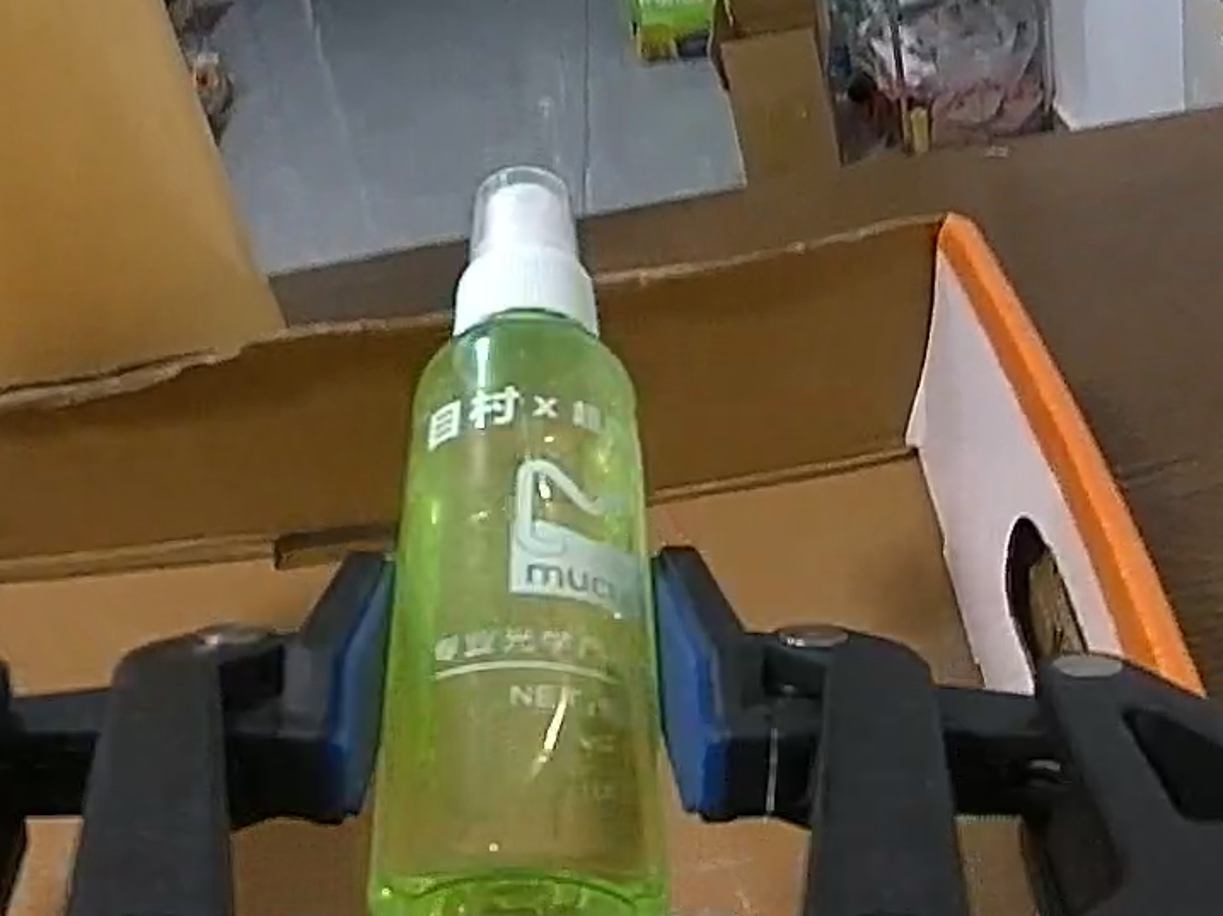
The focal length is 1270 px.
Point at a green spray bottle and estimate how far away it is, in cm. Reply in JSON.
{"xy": [522, 662], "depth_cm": 12.0}
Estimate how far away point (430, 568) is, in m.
0.132
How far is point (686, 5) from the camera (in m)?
2.561
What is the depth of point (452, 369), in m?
0.158
